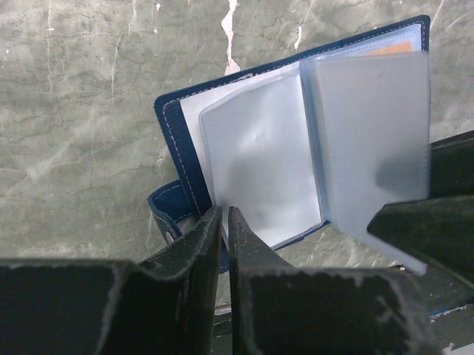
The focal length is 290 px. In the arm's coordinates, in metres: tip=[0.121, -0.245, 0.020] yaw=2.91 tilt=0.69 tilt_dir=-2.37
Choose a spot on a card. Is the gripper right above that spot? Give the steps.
Card: pixel (392, 48)
Going straight down, the gripper lands at: (230, 207)
Error right in the image ~ 0.088 m
Error up in the image ~ 0.082 m
Image right, in the arm's axes = (cos(yaw), sin(yaw)) = (cos(2.91), sin(2.91)) = (-0.973, 0.230)
Image up, in the arm's axes = (-sin(yaw), cos(yaw)) = (-0.230, -0.973)
Move = error right * image right + error up * image up = 0.088 * (-0.973, 0.230) + 0.082 * (-0.230, -0.973) = (-0.104, -0.060) m
Goal = tip + move = (0.121, -0.245) + (-0.104, -0.060) = (0.017, -0.305) m
Length of the move = sqrt((-0.104)**2 + (-0.060)**2) = 0.120 m
Lined up (within 0.02 m)? 0.120 >= 0.02, so no
